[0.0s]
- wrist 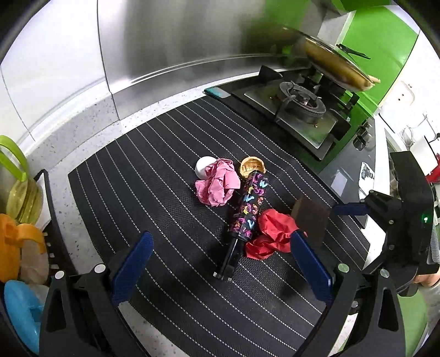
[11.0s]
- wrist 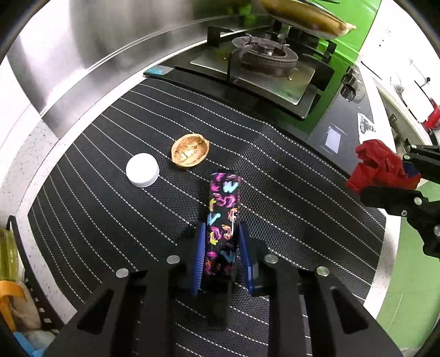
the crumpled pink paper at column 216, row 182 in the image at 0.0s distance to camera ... 6.7 inches.
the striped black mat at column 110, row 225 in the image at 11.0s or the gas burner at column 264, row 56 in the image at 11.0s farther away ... The gas burner.
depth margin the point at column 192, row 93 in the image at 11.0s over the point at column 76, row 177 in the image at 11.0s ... 2.3 inches.
